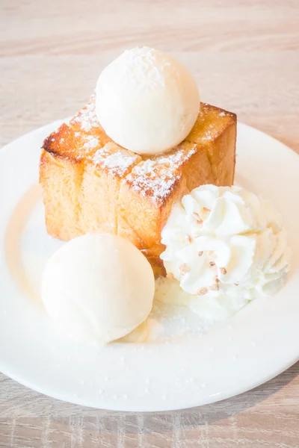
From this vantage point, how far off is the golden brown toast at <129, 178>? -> I'd estimate 46.0 cm.
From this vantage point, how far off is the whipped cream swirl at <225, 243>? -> I'd estimate 44.7 cm.
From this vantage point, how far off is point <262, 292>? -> I'd estimate 45.5 cm.
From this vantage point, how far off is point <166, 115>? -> I'd estimate 45.9 cm.
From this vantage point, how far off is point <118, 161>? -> I'd estimate 46.8 cm.
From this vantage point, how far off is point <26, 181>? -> I'd estimate 53.2 cm.
